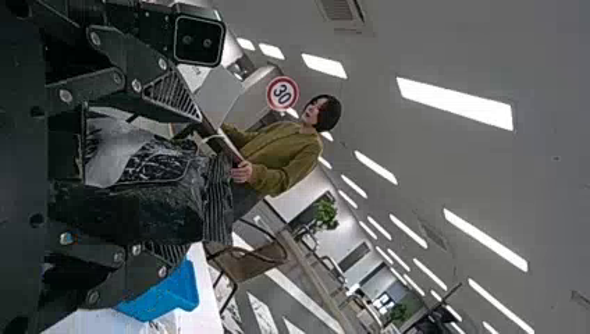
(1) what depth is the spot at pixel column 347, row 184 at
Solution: The spot at pixel column 347, row 184 sits about 772.5 cm away.
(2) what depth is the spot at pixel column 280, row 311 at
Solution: The spot at pixel column 280, row 311 sits about 370.4 cm away.
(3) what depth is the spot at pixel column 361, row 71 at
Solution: The spot at pixel column 361, row 71 sits about 393.9 cm away.
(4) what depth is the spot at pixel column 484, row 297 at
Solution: The spot at pixel column 484, row 297 sits about 547.9 cm away.
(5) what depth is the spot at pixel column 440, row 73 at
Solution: The spot at pixel column 440, row 73 sits about 274.4 cm away.
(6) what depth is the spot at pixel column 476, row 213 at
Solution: The spot at pixel column 476, row 213 sits about 391.3 cm away.
